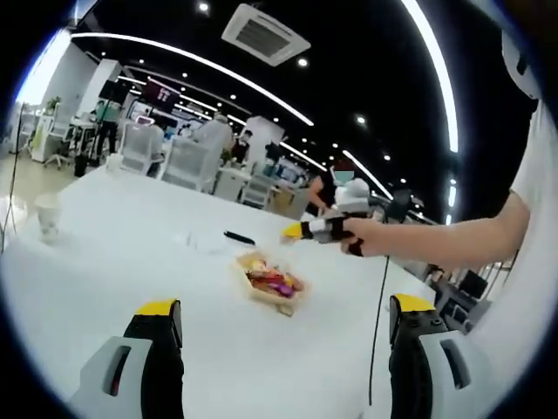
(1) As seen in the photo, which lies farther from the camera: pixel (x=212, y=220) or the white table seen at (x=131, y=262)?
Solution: pixel (x=212, y=220)
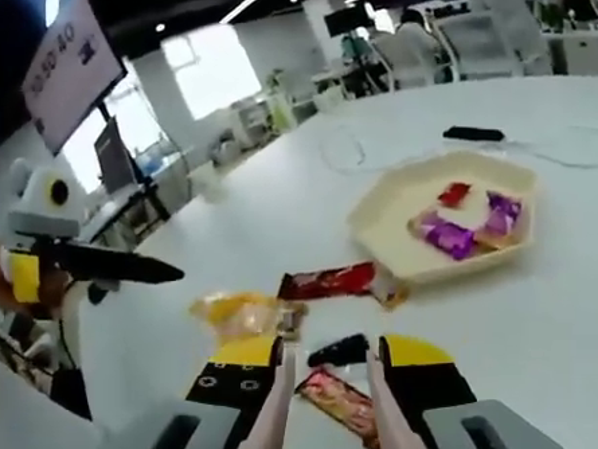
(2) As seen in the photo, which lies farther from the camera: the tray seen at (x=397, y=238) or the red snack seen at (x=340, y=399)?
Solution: tray
